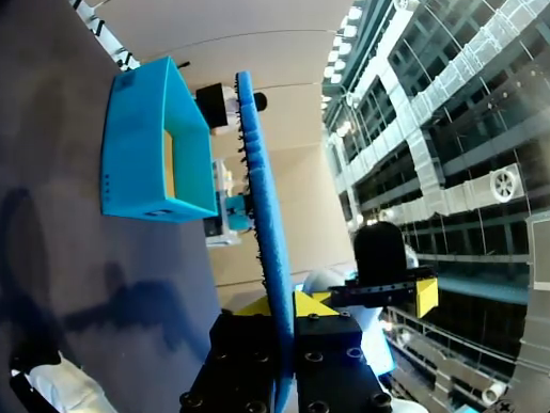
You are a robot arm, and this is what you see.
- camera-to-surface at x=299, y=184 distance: 256 centimetres
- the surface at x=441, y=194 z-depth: 377 centimetres
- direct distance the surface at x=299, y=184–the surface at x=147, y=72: 229 centimetres
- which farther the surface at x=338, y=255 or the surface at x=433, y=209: the surface at x=433, y=209
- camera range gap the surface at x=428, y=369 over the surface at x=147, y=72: 355 centimetres
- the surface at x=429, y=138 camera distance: 395 centimetres
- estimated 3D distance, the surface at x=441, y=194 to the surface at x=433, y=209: 46 centimetres
